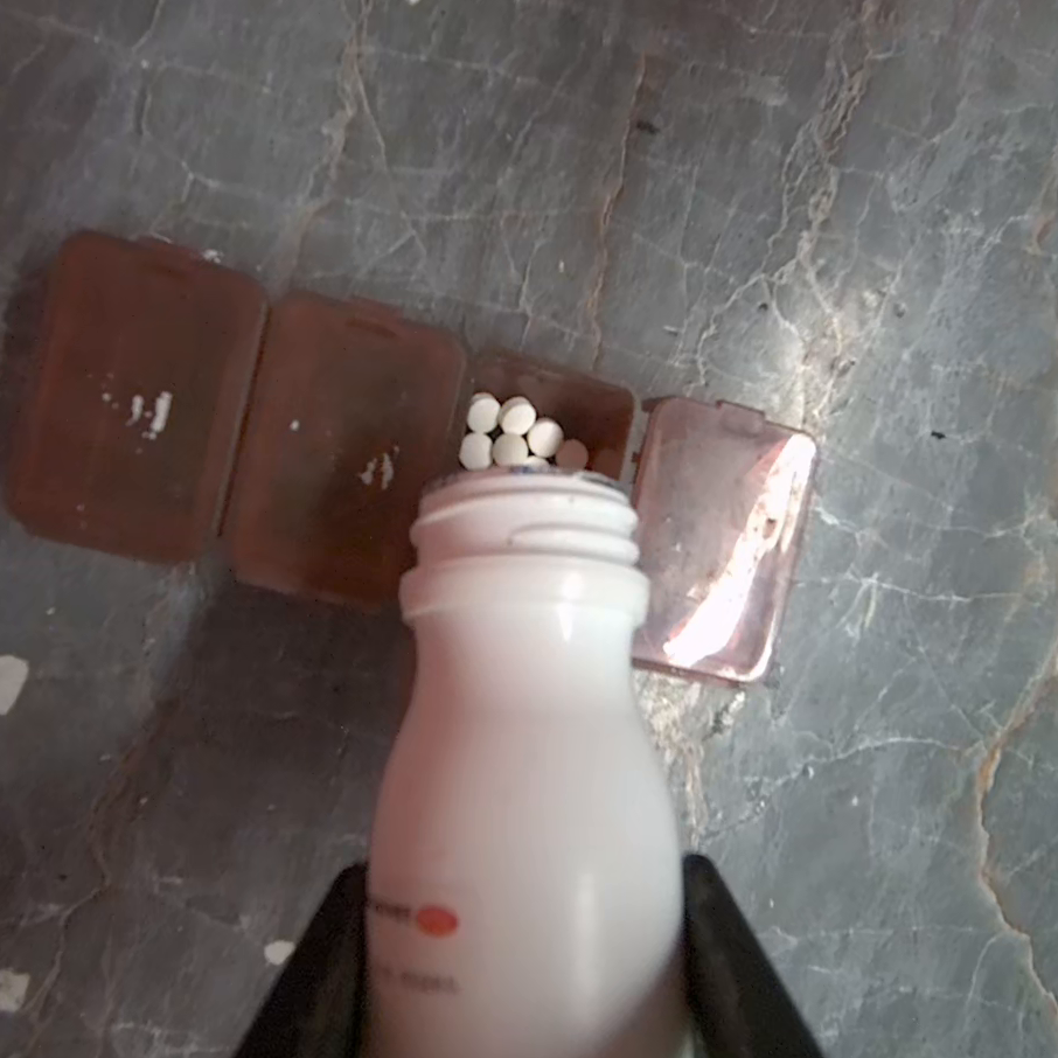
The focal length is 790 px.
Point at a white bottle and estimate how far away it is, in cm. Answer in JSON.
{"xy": [526, 1049], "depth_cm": 6.9}
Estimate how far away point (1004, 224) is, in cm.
15.3
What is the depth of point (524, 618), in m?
0.084
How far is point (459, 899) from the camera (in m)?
0.073
